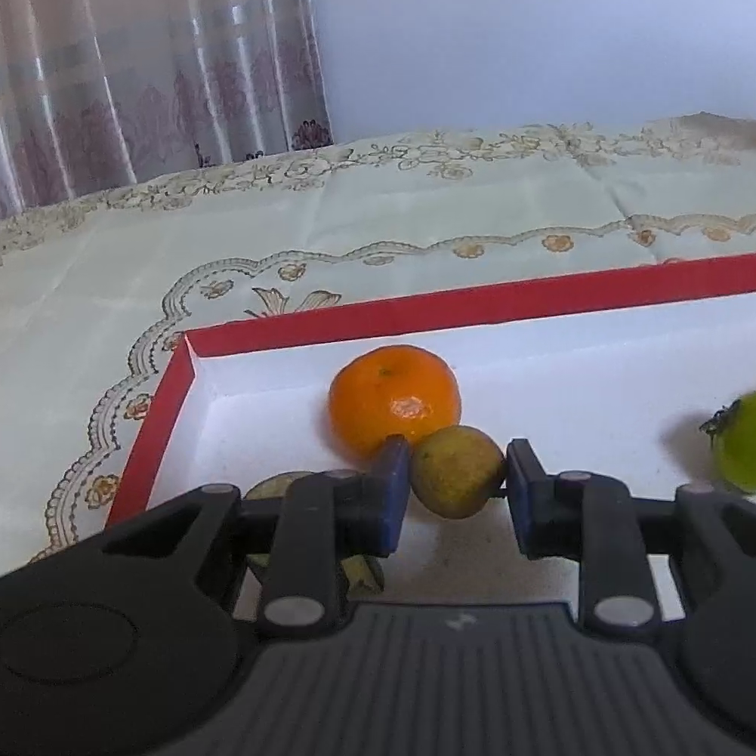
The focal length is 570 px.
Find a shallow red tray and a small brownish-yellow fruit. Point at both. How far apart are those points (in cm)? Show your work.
Shallow red tray: pixel (154, 430), depth ≈ 17.8 cm
Small brownish-yellow fruit: pixel (457, 471), depth ≈ 14.4 cm
Difference across the image ≈ 10.9 cm
Depth difference = 17.8 - 14.4 = 3.4 cm
Straight-line distance = √(difference across the image² + depth difference²) = √(10.9² + 3.4²) = 11.4 cm
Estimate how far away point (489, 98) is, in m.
1.084
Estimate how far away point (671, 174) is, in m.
0.423
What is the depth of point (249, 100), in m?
1.048
